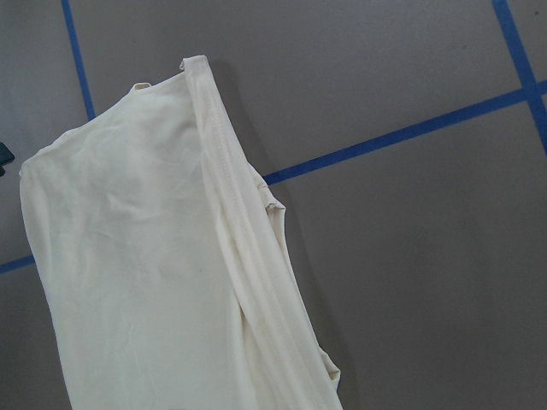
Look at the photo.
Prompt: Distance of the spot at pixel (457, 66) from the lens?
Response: About 12.5 inches

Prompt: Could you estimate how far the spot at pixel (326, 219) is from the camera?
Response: About 13.6 inches

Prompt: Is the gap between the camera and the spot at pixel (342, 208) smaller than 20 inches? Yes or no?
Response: Yes

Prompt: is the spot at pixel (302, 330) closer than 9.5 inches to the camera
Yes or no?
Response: No

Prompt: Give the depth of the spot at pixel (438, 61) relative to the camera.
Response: About 12.7 inches

